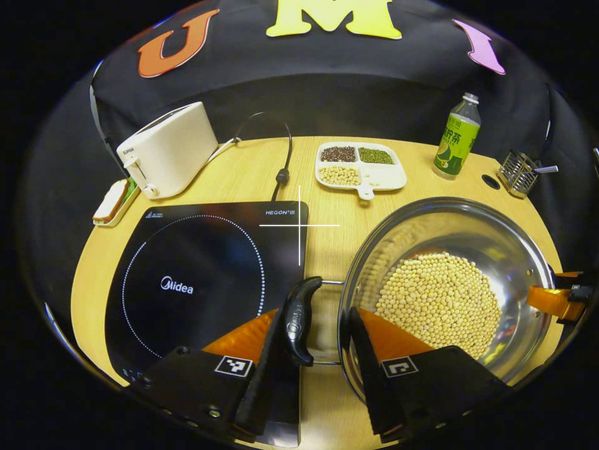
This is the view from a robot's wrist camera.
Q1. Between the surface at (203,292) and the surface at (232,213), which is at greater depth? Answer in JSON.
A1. {"value": "surface at (232,213)"}

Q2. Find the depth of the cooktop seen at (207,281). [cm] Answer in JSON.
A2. {"value_cm": 17.3}

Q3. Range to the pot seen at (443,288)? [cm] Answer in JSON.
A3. {"value_cm": 16.1}

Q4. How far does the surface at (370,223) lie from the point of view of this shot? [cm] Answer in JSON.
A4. {"value_cm": 25.1}

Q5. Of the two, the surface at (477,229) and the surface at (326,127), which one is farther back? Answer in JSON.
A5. {"value": "surface at (326,127)"}

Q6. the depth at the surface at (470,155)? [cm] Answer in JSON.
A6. {"value_cm": 35.7}

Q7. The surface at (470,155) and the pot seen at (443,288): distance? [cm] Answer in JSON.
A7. {"value_cm": 46.6}

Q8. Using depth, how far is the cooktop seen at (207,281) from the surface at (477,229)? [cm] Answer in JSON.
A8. {"value_cm": 29.5}

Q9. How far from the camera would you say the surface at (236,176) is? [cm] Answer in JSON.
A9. {"value_cm": 36.9}

